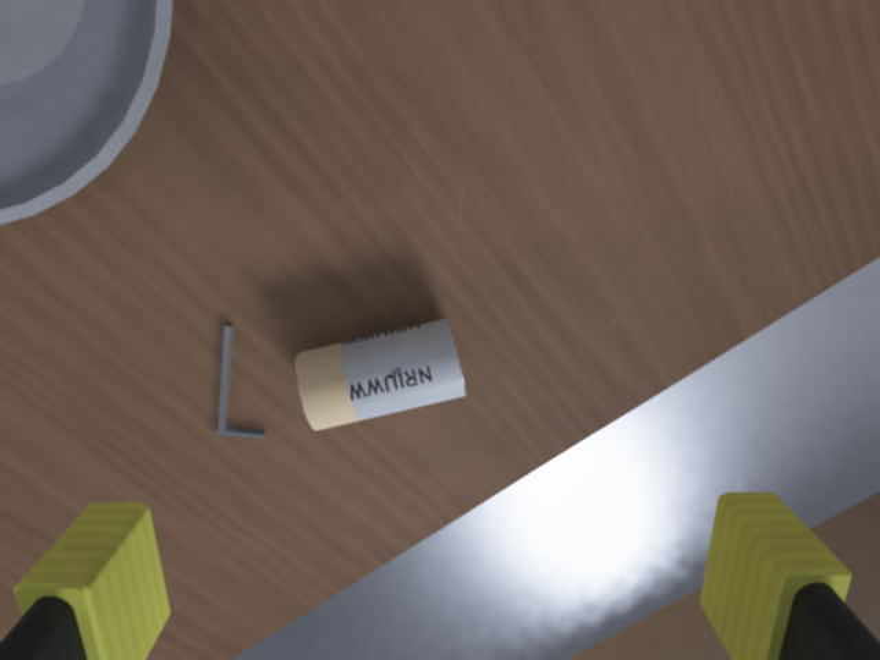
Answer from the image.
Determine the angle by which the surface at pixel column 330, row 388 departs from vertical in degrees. 62°
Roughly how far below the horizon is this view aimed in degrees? 62°
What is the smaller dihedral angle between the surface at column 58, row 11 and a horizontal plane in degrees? 0°
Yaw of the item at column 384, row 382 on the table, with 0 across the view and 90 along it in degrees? 11°
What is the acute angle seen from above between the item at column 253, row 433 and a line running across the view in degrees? 78°
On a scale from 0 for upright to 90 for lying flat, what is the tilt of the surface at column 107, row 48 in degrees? 48°
